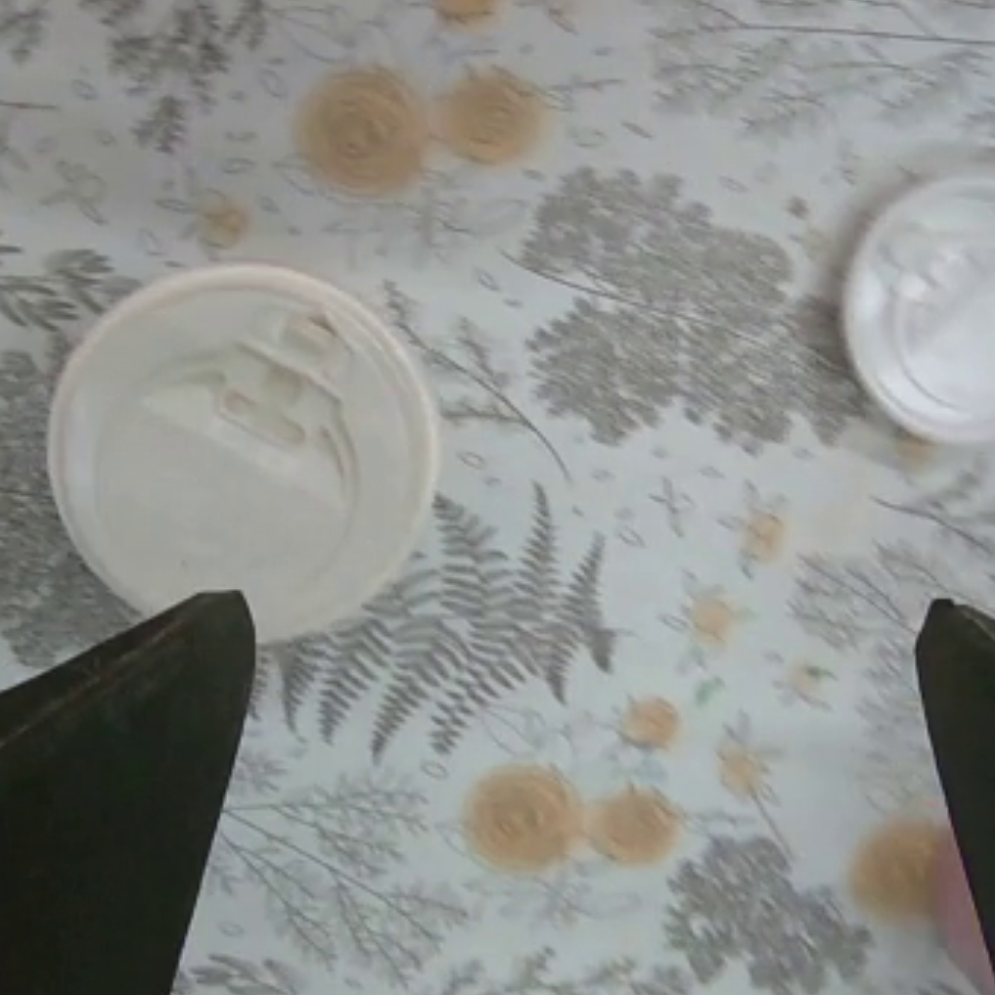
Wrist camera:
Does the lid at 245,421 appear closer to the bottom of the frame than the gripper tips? No.
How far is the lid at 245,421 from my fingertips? Something like 14.1cm.
